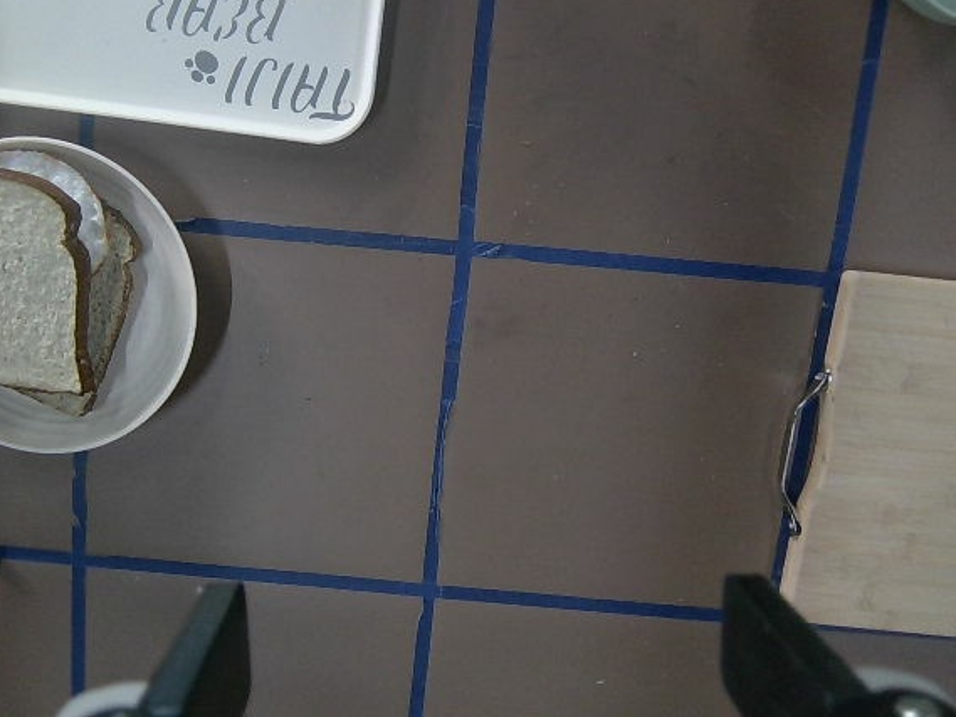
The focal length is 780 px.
<question>Which way, and how far, should the hand shift sideways to be centered on the plate at (152, 355) in cm?</question>
<answer>left by 19.0 cm</answer>
<question>How far is the plate at (152, 355) in front of your fingers, counting only the gripper's forward direction in cm?</question>
<answer>35.4 cm</answer>
